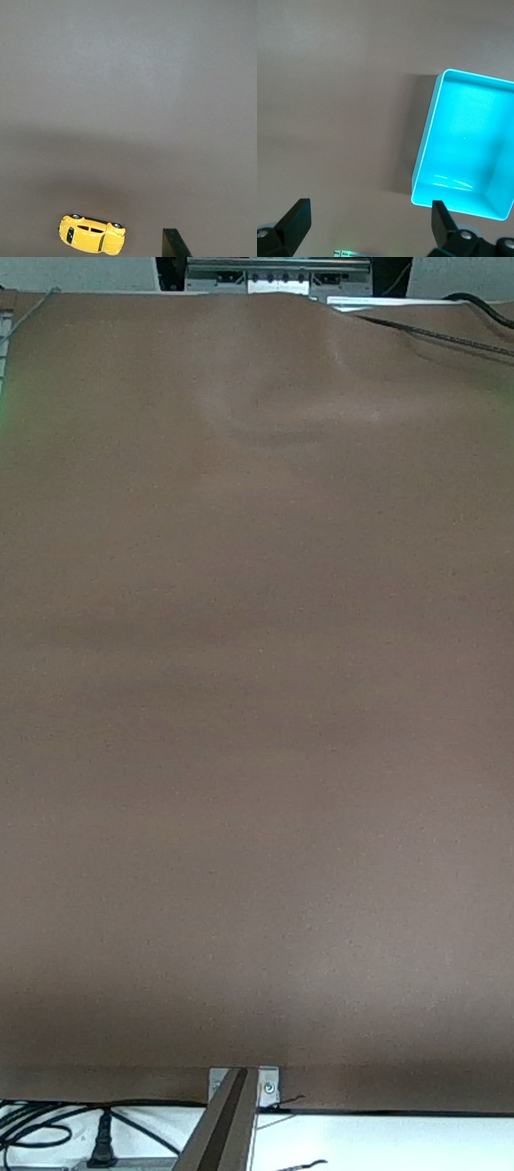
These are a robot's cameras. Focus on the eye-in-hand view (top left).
Query: How far to go forward till I'm level with the car at (x=92, y=234)? I need it in centimeters. Round it.
Result: 27 centimetres
Query: Gripper aimed at the car at (x=92, y=234), within 5 centimetres? Yes or no?
Result: No
